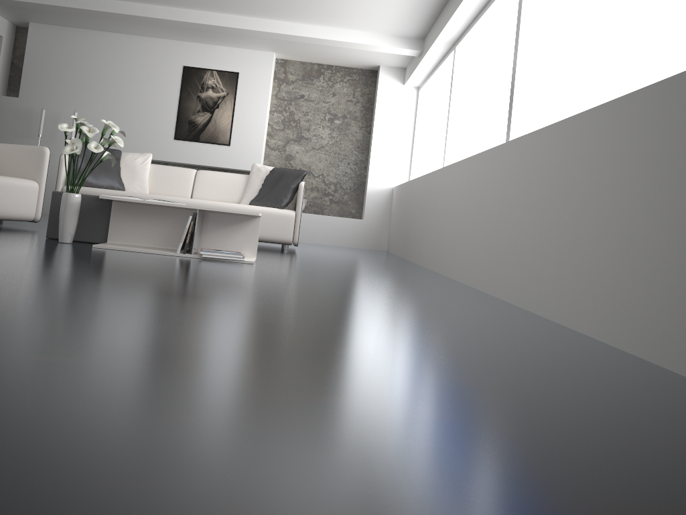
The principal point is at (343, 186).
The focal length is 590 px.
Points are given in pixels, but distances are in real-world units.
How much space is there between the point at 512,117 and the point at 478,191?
580mm

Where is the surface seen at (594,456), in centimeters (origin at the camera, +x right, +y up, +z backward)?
(38, -41, -90)

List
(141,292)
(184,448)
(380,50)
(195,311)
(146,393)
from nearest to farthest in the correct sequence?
(184,448)
(146,393)
(195,311)
(141,292)
(380,50)

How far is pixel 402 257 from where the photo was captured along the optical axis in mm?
6568

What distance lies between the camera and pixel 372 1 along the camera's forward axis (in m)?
5.78

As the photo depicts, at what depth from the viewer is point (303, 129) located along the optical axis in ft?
27.0

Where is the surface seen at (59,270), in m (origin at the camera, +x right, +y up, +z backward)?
(-1.13, -0.33, -2.35)

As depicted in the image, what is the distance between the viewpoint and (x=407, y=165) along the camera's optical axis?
7.99m

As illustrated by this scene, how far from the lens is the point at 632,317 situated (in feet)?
6.17

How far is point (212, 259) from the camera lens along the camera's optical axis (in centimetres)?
363

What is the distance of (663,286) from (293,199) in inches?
165

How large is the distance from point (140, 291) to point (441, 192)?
129 inches

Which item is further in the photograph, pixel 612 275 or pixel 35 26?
pixel 35 26

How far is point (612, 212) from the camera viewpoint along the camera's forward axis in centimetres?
208

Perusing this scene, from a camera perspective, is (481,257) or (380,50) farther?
(380,50)

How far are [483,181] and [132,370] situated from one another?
2960 mm

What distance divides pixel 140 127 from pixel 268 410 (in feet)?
24.4

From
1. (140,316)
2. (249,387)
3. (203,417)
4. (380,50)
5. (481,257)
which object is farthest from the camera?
(380,50)

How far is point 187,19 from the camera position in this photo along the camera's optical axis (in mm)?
6612

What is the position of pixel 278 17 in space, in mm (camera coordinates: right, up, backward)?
(-720, 1878, -6566)

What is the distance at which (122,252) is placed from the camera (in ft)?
11.3

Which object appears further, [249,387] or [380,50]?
[380,50]

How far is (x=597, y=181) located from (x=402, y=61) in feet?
18.9
